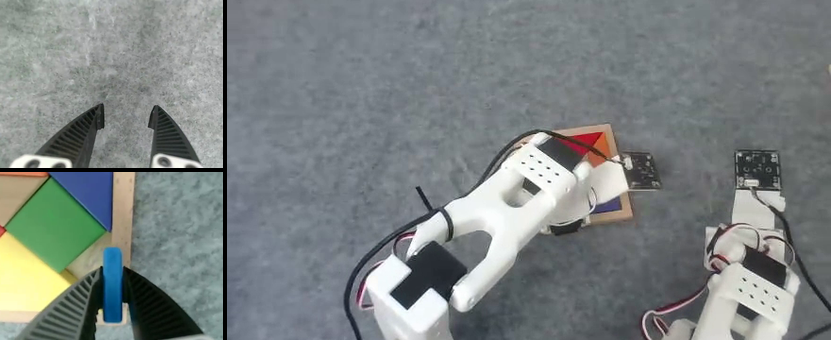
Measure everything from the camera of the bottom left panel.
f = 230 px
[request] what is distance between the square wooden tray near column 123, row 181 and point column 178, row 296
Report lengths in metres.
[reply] 0.077 meters
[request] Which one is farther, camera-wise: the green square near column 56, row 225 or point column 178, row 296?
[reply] point column 178, row 296
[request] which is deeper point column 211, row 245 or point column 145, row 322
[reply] point column 211, row 245
